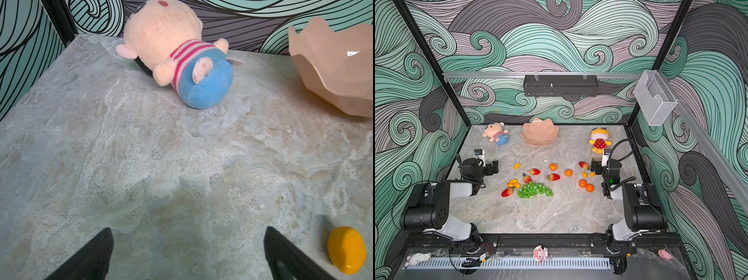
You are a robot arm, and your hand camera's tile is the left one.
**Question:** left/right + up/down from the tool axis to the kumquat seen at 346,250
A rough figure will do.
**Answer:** right 14 centimetres, down 5 centimetres

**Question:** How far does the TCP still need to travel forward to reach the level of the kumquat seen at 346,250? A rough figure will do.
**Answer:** 2 centimetres

